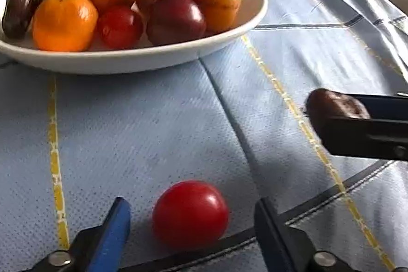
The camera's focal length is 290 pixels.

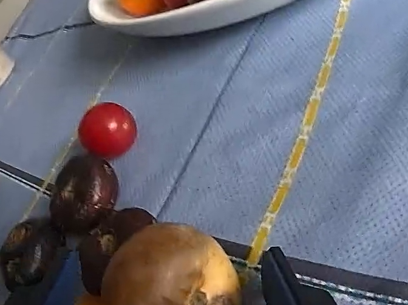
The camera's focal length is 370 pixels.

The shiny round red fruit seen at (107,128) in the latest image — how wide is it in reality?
31 mm, roughly.

